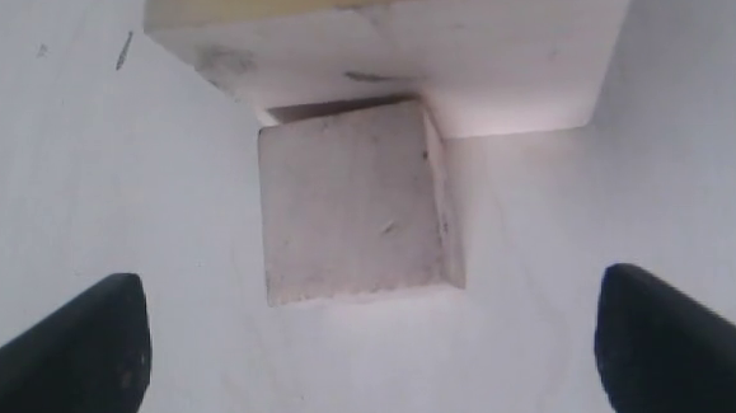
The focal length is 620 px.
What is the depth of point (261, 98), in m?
0.14
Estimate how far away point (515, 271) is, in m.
0.16
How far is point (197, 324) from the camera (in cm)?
17.9
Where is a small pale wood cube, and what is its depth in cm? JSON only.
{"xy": [357, 206], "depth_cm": 13.5}
